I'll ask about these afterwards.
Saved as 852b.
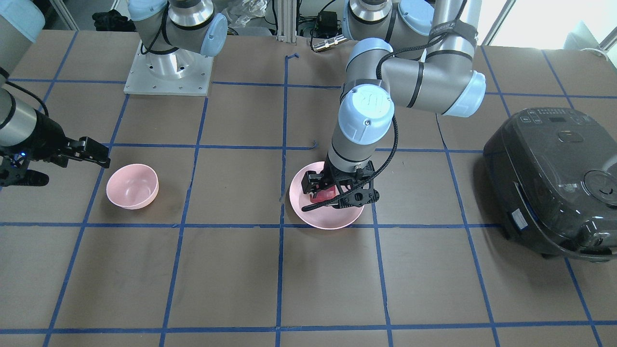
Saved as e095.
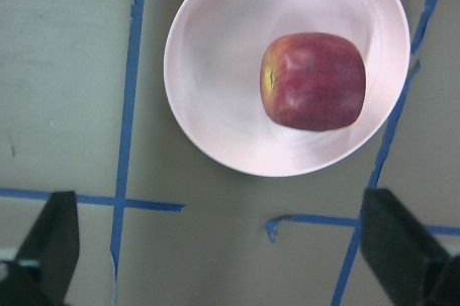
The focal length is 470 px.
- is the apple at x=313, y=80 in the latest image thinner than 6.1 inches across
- yes
